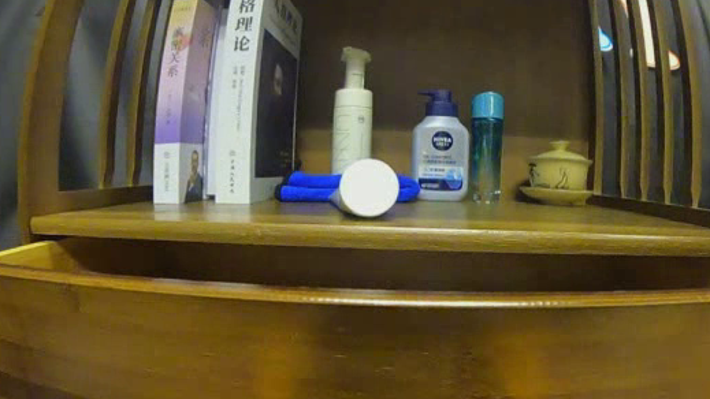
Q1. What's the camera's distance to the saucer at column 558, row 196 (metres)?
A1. 0.472 m

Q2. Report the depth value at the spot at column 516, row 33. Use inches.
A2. 22.5 in

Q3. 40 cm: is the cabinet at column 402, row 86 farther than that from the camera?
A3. yep

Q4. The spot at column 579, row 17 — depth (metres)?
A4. 0.562 m

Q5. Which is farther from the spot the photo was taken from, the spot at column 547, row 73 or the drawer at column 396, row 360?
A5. the spot at column 547, row 73

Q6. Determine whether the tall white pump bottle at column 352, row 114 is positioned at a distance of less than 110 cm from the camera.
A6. yep

